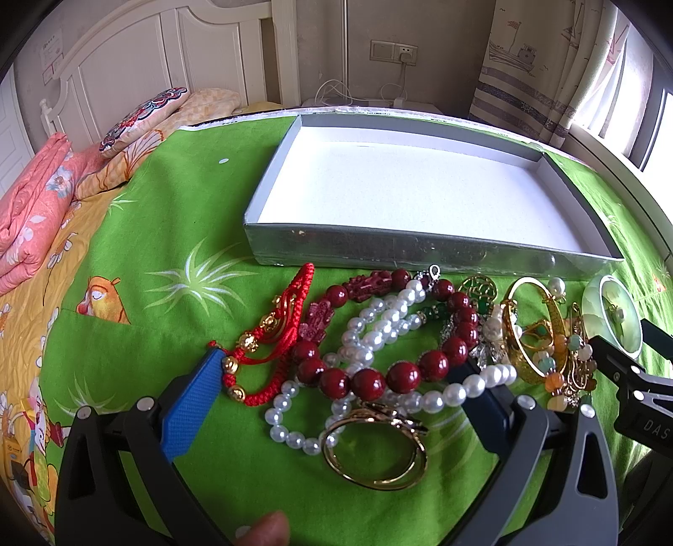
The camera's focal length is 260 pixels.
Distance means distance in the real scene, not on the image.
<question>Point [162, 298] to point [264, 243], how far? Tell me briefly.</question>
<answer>7.4 cm or so.</answer>
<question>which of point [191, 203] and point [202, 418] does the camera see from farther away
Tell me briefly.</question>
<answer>Probably point [191, 203].</answer>
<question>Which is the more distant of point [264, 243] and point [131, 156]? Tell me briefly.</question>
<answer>That would be point [131, 156].</answer>
